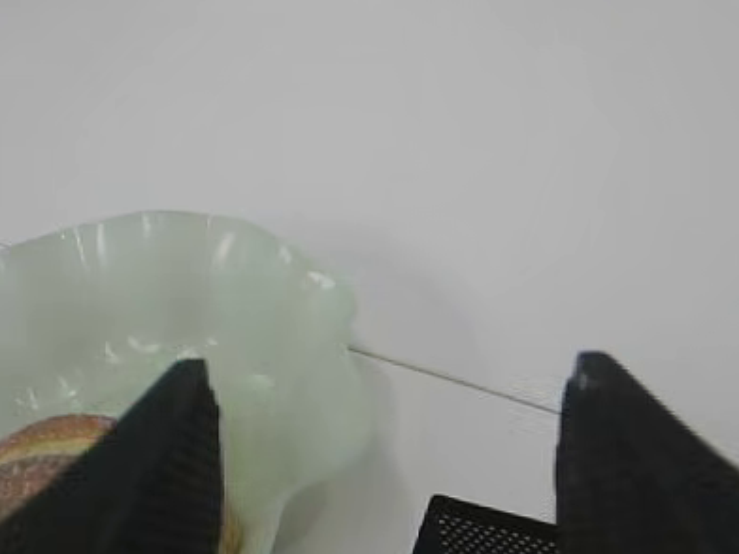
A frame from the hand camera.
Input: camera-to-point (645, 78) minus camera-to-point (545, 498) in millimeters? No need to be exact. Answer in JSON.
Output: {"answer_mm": 189}
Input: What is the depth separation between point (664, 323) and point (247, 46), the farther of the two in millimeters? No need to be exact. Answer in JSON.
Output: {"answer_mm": 227}
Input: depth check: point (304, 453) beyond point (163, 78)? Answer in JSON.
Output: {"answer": false}
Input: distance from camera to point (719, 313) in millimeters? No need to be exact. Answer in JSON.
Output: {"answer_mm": 432}
